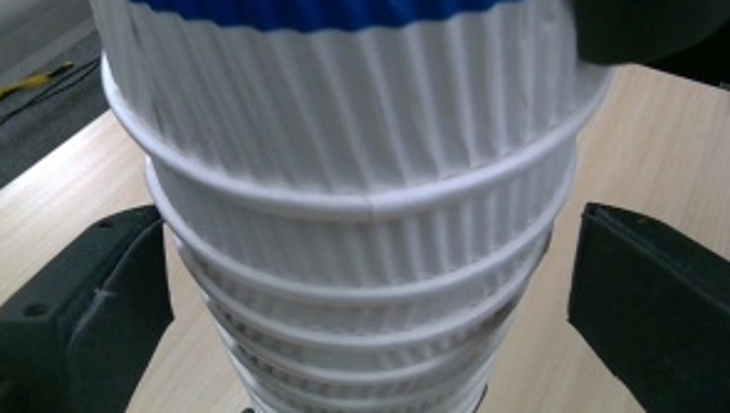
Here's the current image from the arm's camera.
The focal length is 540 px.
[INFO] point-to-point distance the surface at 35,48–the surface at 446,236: 194.1 cm
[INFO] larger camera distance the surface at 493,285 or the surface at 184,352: the surface at 184,352
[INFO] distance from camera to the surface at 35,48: 161.7 cm
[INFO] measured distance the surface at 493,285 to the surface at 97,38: 195.1 cm
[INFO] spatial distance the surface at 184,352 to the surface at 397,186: 32.7 cm
